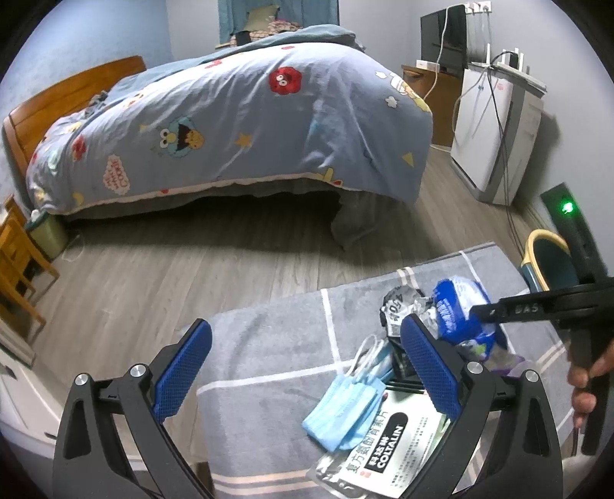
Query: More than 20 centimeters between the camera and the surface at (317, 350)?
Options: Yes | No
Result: Yes
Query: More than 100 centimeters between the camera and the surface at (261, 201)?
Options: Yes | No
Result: No
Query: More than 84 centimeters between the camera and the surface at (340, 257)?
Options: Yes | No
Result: No
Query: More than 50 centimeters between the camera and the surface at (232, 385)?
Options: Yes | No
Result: No
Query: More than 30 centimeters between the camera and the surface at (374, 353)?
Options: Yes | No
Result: No
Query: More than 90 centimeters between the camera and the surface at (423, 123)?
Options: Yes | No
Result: No
